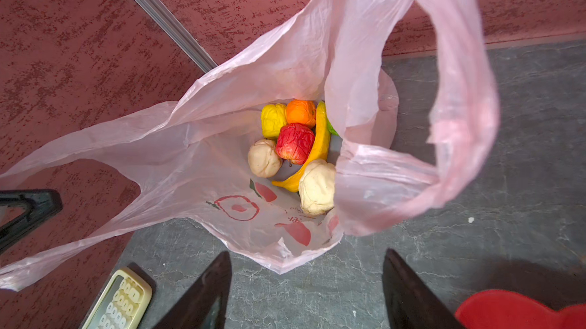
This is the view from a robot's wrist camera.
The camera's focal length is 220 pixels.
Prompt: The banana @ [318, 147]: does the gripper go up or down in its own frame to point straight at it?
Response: down

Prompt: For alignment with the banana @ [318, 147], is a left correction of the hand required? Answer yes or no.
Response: no

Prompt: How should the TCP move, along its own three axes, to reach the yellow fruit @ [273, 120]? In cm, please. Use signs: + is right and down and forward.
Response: -4.7, 6.4, 30.1

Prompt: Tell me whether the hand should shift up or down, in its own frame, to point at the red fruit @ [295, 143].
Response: down

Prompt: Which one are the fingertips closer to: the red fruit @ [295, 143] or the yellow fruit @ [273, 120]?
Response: red fruit

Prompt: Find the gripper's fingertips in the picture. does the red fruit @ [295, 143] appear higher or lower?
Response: higher

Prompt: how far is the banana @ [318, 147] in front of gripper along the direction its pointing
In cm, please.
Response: 23.8

